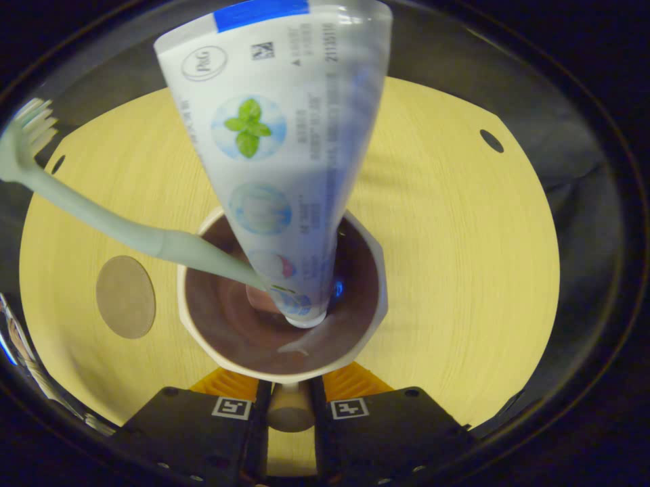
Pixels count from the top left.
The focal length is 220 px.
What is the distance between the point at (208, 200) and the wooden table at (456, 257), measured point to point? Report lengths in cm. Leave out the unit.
24.5
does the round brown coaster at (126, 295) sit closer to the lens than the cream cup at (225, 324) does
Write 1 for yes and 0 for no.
0
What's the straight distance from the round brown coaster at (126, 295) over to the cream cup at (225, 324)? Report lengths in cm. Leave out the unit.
15.8
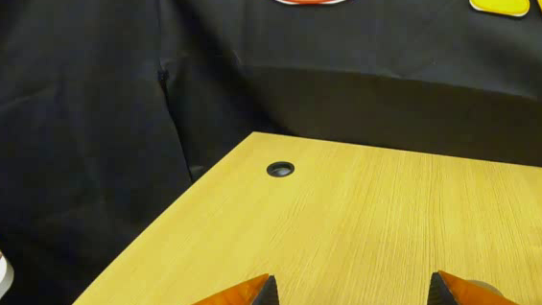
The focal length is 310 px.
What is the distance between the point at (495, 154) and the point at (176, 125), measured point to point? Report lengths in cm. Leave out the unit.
73.6
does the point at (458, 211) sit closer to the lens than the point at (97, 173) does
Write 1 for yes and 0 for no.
1
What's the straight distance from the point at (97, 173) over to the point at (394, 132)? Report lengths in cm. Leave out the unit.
66.1
